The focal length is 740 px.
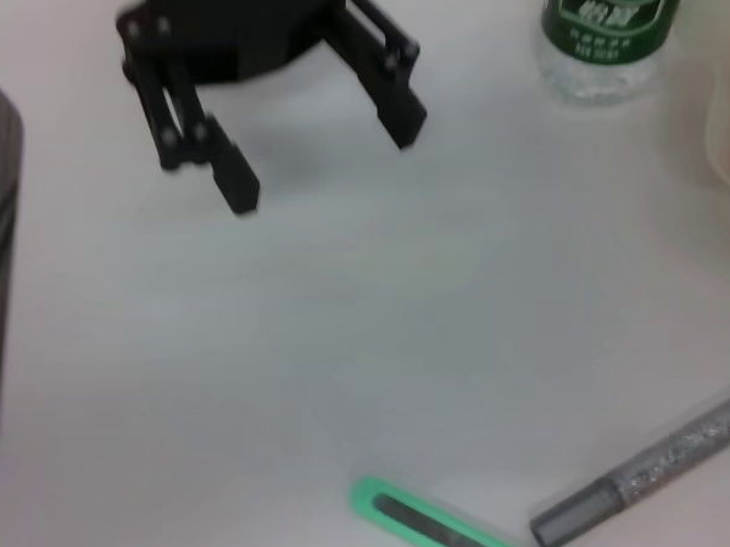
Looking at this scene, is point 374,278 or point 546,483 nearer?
point 546,483

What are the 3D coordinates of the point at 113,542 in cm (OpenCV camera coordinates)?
(-9.4, 10.1, 27.9)

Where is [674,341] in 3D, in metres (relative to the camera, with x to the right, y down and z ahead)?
(0.126, 0.028, 0.303)

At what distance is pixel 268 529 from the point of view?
277 millimetres

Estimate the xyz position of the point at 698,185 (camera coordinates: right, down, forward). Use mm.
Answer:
(152, -40, 339)

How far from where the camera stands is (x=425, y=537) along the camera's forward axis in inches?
10.62

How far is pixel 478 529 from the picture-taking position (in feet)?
0.883

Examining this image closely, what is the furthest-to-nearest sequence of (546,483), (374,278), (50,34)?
(50,34)
(374,278)
(546,483)

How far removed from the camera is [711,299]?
311mm

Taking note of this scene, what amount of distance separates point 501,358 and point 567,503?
6.3 cm

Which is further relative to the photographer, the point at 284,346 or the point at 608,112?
the point at 608,112

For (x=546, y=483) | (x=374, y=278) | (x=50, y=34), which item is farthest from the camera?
(x=50, y=34)

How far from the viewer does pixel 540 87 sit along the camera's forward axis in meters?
0.376

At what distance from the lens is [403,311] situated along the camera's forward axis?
317 mm

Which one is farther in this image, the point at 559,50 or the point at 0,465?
the point at 559,50

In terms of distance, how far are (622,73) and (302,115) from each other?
0.505 feet

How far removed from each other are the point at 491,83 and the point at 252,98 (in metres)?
0.123

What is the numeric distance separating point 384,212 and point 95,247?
5.28 inches

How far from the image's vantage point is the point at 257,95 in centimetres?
38.7

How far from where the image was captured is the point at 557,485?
0.914ft

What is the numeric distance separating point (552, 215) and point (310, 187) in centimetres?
11.3

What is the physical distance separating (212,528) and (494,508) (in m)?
0.106

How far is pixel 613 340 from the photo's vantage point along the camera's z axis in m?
0.305
